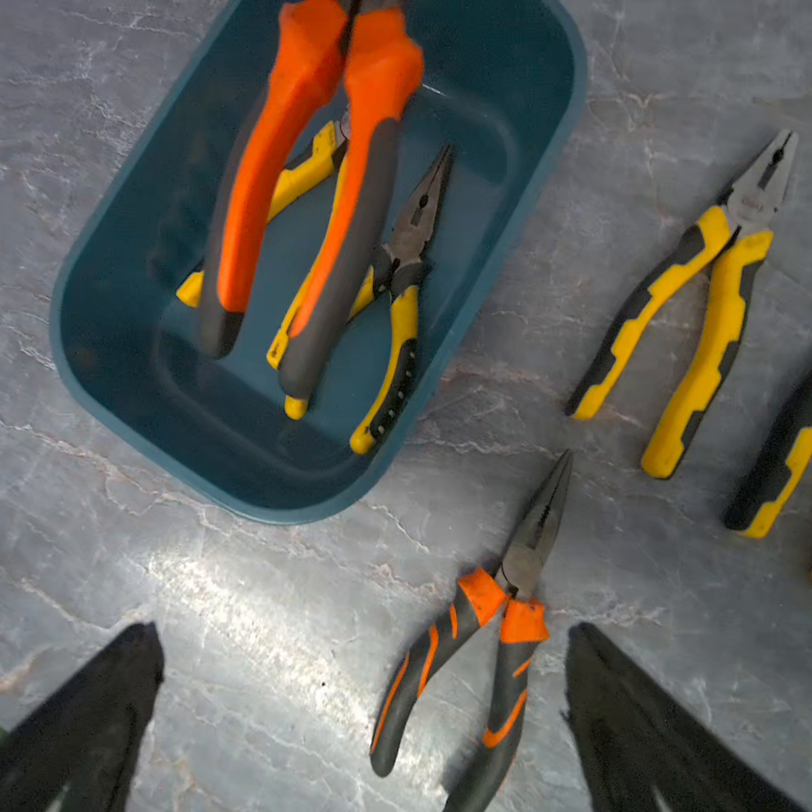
Input: Which side of the frame should the arm head for if it wants to touch the dark teal storage box near column 196, row 410: right or left?
Output: left
Input: Relative to the dark teal storage box near column 196, row 410, is the camera's pointing error a leftward one?
Output: no
